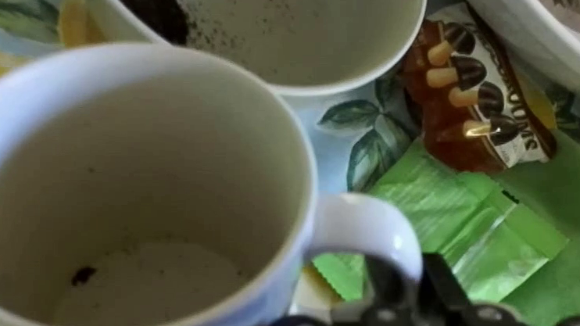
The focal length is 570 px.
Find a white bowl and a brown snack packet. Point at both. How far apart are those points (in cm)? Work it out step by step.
White bowl: at (304, 9), depth: about 27.6 cm
Brown snack packet: at (485, 134), depth: about 28.6 cm
Gap in the image plane: about 10.8 cm
Depth gap = 28.6 - 27.6 = 1.0 cm
Distance = sqrt(gap in the image plane^2 + depth gap^2) = sqrt(10.8^2 + 1.0^2) = 10.8 cm
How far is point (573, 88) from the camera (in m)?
0.319
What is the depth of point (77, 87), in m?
0.136
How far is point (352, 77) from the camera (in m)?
0.216
